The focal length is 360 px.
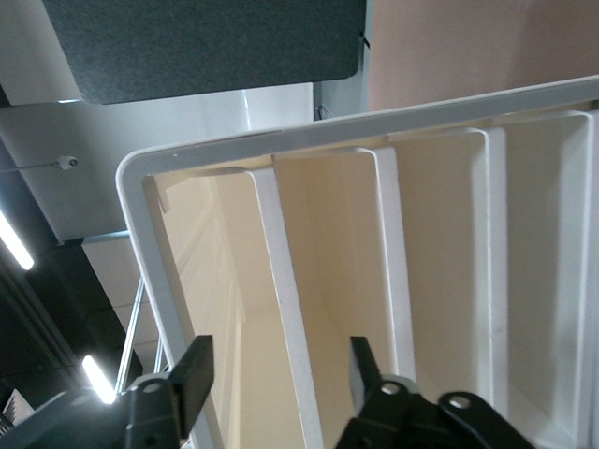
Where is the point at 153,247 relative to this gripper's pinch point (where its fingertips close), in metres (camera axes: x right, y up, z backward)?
(-0.065, 0.053, -0.019)

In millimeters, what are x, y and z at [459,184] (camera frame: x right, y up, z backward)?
(104, 29, -241)

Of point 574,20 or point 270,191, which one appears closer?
point 270,191

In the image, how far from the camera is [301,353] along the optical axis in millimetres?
215

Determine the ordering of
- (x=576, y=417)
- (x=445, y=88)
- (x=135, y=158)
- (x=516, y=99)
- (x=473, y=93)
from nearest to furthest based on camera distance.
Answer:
1. (x=135, y=158)
2. (x=516, y=99)
3. (x=576, y=417)
4. (x=473, y=93)
5. (x=445, y=88)

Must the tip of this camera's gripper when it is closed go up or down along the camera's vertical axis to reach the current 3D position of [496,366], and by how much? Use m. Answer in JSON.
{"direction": "down", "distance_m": 0.032}

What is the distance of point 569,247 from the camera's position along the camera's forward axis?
0.820 feet

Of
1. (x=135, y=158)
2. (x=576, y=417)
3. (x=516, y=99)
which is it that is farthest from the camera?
(x=576, y=417)

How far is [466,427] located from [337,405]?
8.12 inches

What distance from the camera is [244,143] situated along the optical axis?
0.587ft

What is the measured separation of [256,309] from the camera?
555 mm

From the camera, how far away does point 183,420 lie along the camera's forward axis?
118 mm

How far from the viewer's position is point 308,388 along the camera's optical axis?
221 millimetres

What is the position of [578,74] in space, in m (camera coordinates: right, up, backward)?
(0.192, 0.107, -0.250)

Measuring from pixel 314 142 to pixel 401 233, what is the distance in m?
0.074

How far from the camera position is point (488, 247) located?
0.232 m

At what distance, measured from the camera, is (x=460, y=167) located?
0.766 ft

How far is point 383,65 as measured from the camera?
570 mm

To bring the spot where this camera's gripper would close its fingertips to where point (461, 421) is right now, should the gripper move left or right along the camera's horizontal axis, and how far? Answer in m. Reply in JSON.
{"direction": "right", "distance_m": 0.053}

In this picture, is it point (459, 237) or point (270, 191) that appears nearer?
point (270, 191)

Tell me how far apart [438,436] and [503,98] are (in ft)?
0.573

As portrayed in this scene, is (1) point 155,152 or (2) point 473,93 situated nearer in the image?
(1) point 155,152

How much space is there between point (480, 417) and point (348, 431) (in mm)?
40

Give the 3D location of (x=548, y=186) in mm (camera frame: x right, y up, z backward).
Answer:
(169, 29, -246)

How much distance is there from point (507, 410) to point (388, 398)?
8.00 inches

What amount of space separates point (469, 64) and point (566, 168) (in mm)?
180

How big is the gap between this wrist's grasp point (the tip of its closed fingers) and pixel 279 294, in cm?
4.8
